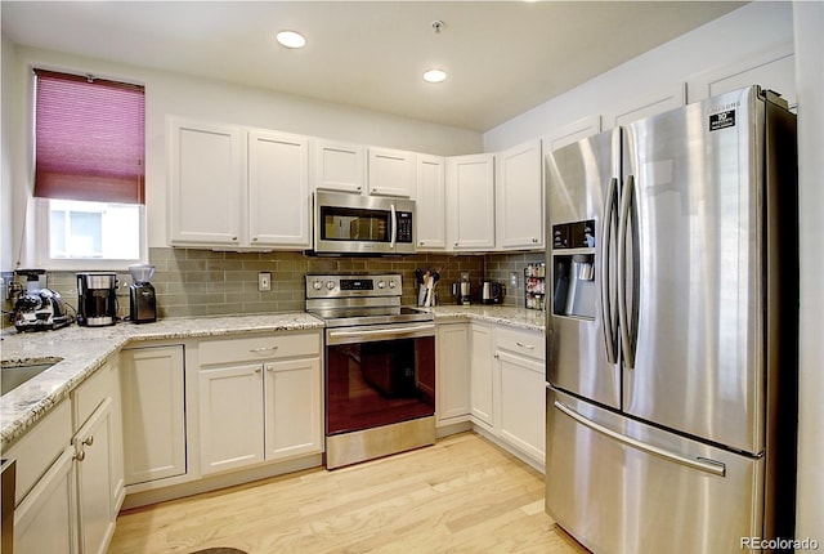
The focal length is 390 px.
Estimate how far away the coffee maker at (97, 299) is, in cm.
220.1
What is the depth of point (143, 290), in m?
2.32
